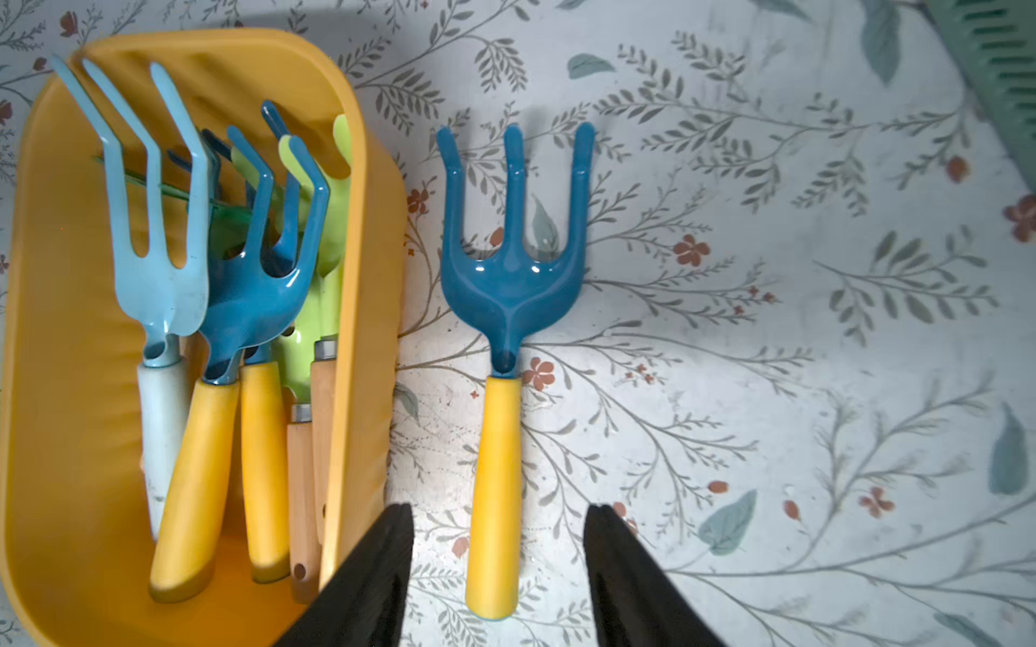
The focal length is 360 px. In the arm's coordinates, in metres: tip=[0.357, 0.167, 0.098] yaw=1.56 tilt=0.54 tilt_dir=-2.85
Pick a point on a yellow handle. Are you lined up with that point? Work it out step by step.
Yellow handle: at (498, 477)
Going straight down, the gripper lands at: (538, 433)
Gap right in the picture: about -0.017 m
Gap up in the picture: about -0.015 m
Picture right, in the arm's axes = (cos(yaw), sin(yaw)) = (cos(1.56), sin(1.56)) = (0.011, 1.000)
Picture up, in the arm's axes = (-sin(yaw), cos(yaw)) = (-1.000, 0.011)
Move = gap right * picture right + gap up * picture up = -0.017 * (0.011, 1.000) + (-0.015) * (-1.000, 0.011) = (0.015, -0.017) m
Goal = tip + move = (0.357, 0.167) + (0.015, -0.017) = (0.372, 0.150) m
Length of the move = sqrt(0.015^2 + (-0.017)^2) = 0.023 m
Lined up (within 0.02 m)? 0.023 >= 0.02, so no
